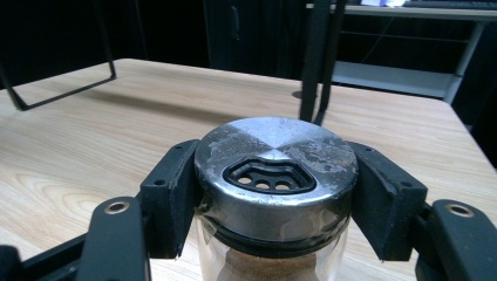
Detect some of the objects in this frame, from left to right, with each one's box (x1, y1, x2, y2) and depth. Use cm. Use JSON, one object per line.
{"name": "black metal frame", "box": [300, 0, 347, 125], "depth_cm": 19.6}
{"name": "white desk", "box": [332, 5, 497, 103], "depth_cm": 154.8}

